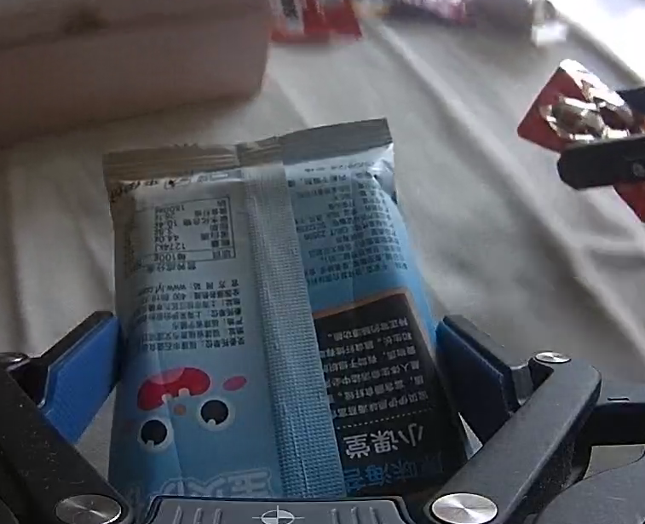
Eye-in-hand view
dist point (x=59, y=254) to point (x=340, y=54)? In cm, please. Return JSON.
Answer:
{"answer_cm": 20.7}
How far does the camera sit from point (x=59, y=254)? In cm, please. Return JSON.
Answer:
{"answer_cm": 22.2}
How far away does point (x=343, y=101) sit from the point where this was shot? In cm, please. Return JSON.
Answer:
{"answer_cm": 32.2}
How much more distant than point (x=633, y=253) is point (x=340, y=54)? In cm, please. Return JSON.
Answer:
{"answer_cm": 6.7}
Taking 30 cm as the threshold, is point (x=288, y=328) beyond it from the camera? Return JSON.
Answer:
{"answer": false}
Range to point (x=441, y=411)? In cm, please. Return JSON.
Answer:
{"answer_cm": 12.5}
